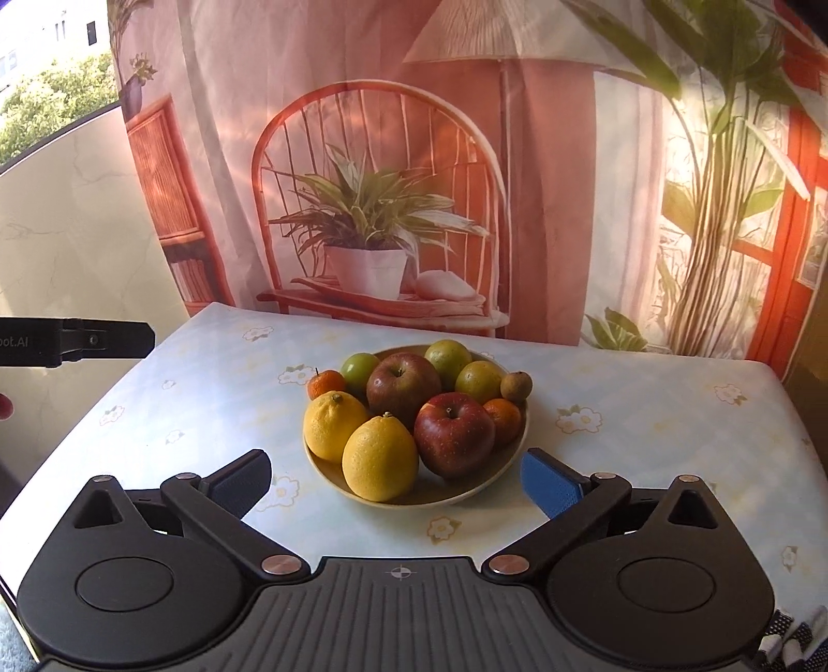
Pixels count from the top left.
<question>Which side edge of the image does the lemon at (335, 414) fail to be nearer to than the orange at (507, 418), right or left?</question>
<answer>right</answer>
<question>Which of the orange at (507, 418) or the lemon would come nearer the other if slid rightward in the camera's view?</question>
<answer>the lemon</answer>
